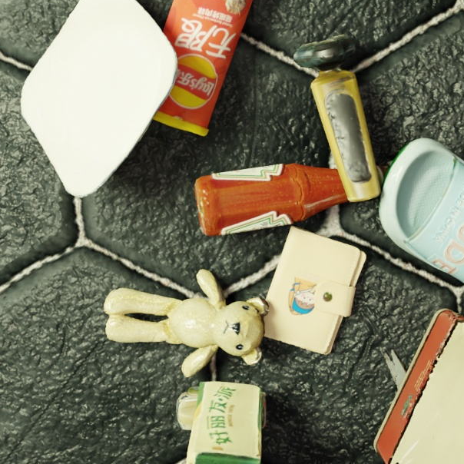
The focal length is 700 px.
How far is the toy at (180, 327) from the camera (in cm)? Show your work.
Edges: (106, 336), (268, 306)
Actual size ≈ 15.9 cm
Size in pixels = √((268 − 106)² + (336 − 306)²) = 165 px
Distance = focal length × actual size ÷ size in pixels = 700 × 15.9 ÷ 165 = 67.5 cm
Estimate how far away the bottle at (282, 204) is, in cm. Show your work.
Edges: (197, 207), (343, 186)
Actual size ≈ 14.3 cm
Size in pixels = √((343 − 197)² + (207 − 186)²) = 148 px
Distance = focal length × actual size ÷ size in pixels = 700 × 14.3 ÷ 148 = 67.6 cm
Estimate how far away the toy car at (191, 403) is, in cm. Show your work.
Edges: (175, 409), (266, 405)
Actual size ≈ 9.1 cm
Size in pixels = √((266 − 175)² + (409 − 405)²) = 91 px
Distance = focal length × actual size ÷ size in pixels = 700 × 9.1 ÷ 91 = 70.0 cm
